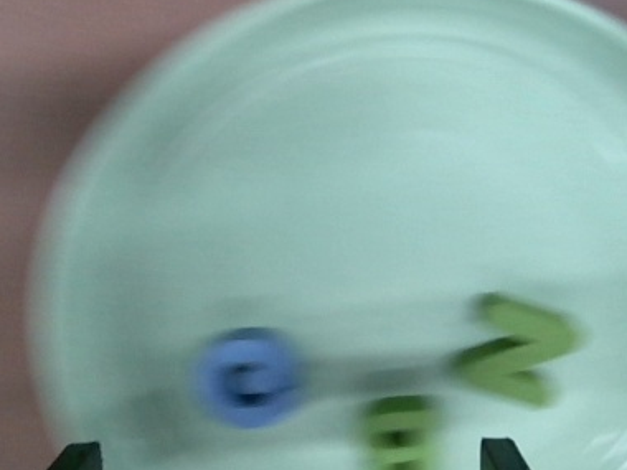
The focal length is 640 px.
For the log: distance between pixel (474, 79) and the blue letter @ (245, 376) in m? -> 0.110m
If I'm looking through this camera, how far away is the blue letter @ (245, 376) in m? -> 0.197m
how far away is pixel (599, 86) from pixel (212, 416)
[m] -> 0.150m
I'm wondering how far pixel (7, 14) is from pixel (154, 243). [m] -> 0.074m
Can you see whether pixel (599, 86) or pixel (212, 416) is farther from the camera? -> pixel (212, 416)
What's the distance to pixel (428, 248) from the camera position in m? -> 0.187m
